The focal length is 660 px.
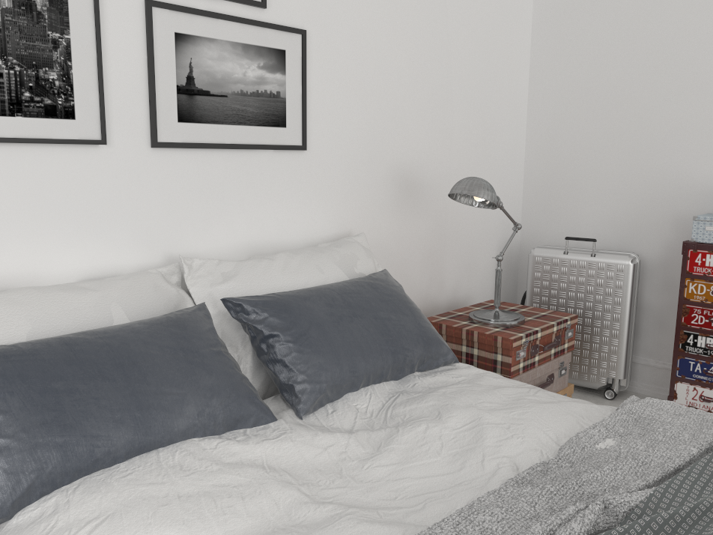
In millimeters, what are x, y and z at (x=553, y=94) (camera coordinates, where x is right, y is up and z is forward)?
(1191, 1042, 4008)

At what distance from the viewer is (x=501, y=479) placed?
1.67 meters

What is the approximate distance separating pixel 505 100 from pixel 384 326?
2133 millimetres

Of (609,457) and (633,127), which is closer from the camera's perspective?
(609,457)

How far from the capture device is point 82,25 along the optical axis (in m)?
2.09

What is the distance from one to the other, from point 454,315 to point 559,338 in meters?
0.52

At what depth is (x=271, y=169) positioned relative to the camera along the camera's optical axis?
2715 millimetres

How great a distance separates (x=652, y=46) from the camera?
141 inches

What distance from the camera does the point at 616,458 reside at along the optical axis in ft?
5.68

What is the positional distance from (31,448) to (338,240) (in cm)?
178

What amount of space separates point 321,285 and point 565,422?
3.16 ft

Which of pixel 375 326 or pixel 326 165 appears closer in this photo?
pixel 375 326

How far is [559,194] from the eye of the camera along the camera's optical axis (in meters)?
4.06

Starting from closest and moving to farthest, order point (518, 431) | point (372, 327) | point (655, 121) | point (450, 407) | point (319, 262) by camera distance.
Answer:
point (518, 431), point (450, 407), point (372, 327), point (319, 262), point (655, 121)

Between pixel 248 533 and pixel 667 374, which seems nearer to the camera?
pixel 248 533

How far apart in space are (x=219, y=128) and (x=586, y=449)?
1679 millimetres

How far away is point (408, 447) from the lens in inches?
73.1

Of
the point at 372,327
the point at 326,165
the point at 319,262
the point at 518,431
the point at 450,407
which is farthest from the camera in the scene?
the point at 326,165

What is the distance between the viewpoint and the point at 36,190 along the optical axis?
6.74 ft

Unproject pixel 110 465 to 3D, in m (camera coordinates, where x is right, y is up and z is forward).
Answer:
(-0.59, -0.47, 1.59)

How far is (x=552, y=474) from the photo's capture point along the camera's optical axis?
1.64m

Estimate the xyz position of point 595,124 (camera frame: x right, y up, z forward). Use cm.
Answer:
(139, 83, 385)

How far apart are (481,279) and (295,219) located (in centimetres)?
155
